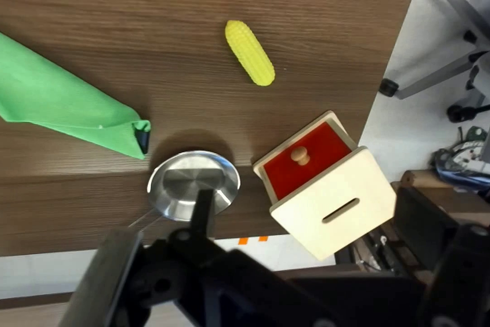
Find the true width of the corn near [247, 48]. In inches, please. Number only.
1.3
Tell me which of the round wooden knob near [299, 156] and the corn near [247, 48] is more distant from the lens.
round wooden knob
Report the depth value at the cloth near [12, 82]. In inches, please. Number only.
15.3
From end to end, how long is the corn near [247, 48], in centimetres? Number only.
8.9
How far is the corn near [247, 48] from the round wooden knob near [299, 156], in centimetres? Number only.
17.5
